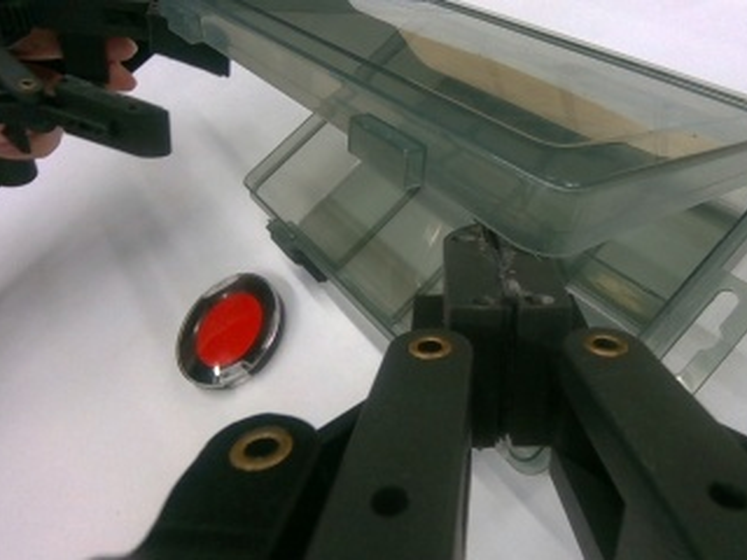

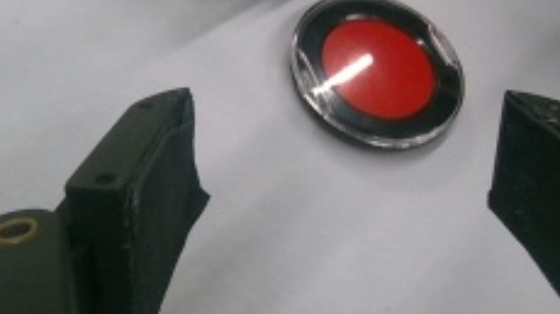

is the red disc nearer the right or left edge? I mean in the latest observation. right
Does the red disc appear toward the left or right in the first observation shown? left
